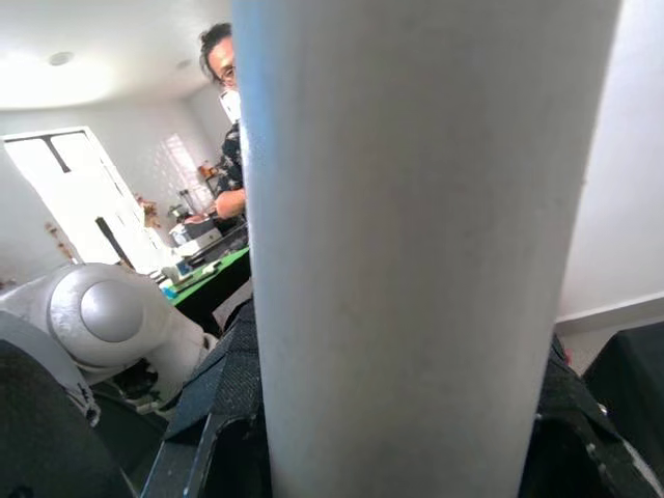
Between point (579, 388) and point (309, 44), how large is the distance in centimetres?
6.4

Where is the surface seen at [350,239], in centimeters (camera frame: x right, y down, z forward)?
(0.2, -0.1, 5.0)

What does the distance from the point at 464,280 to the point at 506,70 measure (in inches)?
0.92

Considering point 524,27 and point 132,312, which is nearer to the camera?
point 524,27

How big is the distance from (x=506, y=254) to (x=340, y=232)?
2.0 centimetres

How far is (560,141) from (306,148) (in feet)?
0.095

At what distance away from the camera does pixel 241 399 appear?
6.2cm

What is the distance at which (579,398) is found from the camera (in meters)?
0.064

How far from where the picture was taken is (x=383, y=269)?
0.165 ft

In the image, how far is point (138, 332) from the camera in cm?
27.2

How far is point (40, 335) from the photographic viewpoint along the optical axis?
23.5 cm

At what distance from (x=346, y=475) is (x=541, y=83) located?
0.175 feet

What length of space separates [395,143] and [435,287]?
0.69 inches

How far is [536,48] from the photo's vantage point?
1.74 inches

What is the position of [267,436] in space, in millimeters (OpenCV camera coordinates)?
(-10, 28, 61)

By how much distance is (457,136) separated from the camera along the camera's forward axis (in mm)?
45

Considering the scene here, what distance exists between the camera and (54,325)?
245 mm

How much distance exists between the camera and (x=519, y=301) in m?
0.053

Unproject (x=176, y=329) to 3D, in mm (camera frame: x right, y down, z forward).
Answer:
(-113, 61, 307)

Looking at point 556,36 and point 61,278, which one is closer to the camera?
point 556,36
